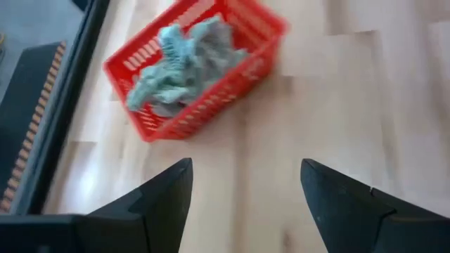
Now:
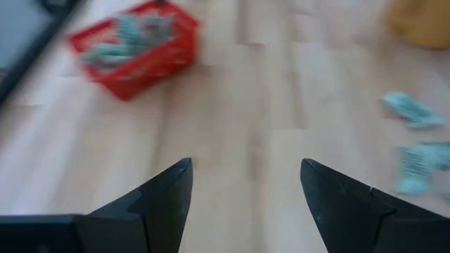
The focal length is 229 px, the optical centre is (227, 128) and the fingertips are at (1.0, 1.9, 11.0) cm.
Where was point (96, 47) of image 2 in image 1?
[141, 78]
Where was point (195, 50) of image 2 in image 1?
[275, 59]
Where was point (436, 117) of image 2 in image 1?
out of view
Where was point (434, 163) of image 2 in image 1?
out of view
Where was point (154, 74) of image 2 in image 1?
[220, 102]
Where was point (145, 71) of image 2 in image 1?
[209, 104]
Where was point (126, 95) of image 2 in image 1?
[187, 134]
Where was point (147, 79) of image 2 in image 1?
[212, 111]
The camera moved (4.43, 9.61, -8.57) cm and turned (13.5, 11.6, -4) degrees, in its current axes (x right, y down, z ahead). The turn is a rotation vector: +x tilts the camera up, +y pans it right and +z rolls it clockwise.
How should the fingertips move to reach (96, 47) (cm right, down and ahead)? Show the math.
In image 1: (141, 78)
Lens distortion: small
Without the rotation = (141, 78) rotated by (-13.5, -11.6, 4) degrees = (88, 123)
Disparity in y = 123 - 47 = 76 px
Pixels from centre = 123 - 128 = -5 px
Depth = (focal length × move down - pixels from centre × move ahead) / disparity = (229 × 9.61 - (-5) × (-8.57)) / 76 = (2200.69 - 42.85) / 76 = 2157.84 / 76 = 28.4 cm
Right of the camera ≈ -16.4 cm
Down from the camera ≈ -10.2 cm
From the fingertips = (right, down, depth) - fingertips = (-16.4, -10.2, 28.4) - (1.0, 1.9, 11.0) = (-17.4, -12.1, 17.4) cm
Between the fingers? no
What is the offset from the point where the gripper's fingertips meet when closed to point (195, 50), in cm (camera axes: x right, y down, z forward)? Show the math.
In image 1: (275, 59)
Lens distortion: small
Without the rotation = (275, 59) rotated by (-13.5, -11.6, 4) degrees = (229, 118)
Disparity in y = 118 - 50 = 68 px
Pixels from centre = 118 - 128 = -10 px
Depth = (focal length × move down - pixels from centre × move ahead) / disparity = (229 × 9.61 - (-10) × (-8.57)) / 68 = (2200.69 - 85.7) / 68 = 2114.99 / 68 = 31.1 cm
Right of the camera = (x - centre x) × depth / focal length = (195 - 227) × 31.1 / 229 = -4.3 cm
Down from the camera = (y - centre y) × depth / focal length = (50 - 128) × 31.1 / 229 = -10.6 cm
From the fingertips = (right, down, depth) - fingertips = (-4.3, -10.6, 31.1) - (1.0, 1.9, 11.0) = (-5.3, -12.5, 20.1) cm
Between the fingers? no
